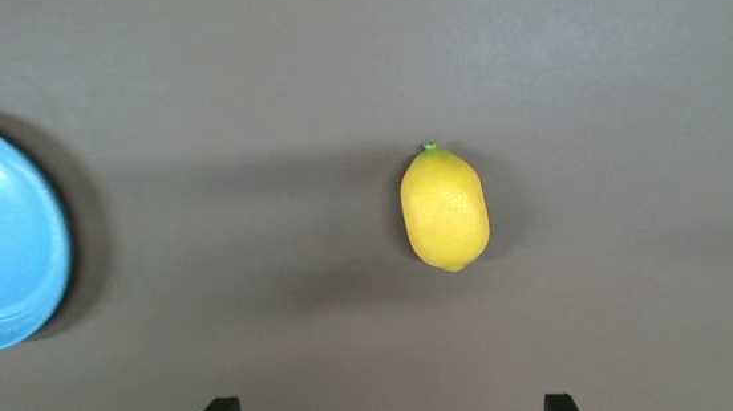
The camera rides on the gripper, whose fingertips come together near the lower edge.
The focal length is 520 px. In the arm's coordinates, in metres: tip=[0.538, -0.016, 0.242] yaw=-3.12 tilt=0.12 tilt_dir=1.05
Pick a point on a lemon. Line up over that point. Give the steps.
Lemon: at (446, 210)
Spot straight below the gripper: (426, 239)
Offset right in the image ≈ 0.013 m
Offset up in the image ≈ 0.022 m
Image right, in the arm's axes = (cos(yaw), sin(yaw)) = (cos(-3.12), sin(-3.12)) = (-1.000, -0.022)
Image up, in the arm's axes = (-sin(yaw), cos(yaw)) = (0.022, -1.000)
Move = offset right * image right + offset up * image up = 0.013 * (-1.000, -0.022) + 0.022 * (0.022, -1.000) = (-0.013, -0.022) m
Target = tip + move = (0.538, -0.016) + (-0.013, -0.022) = (0.525, -0.038) m
Length of the move = sqrt((-0.013)^2 + (-0.022)^2) = 0.026 m
Lined up before moving (within 0.02 m)? 0.026 >= 0.02, so no
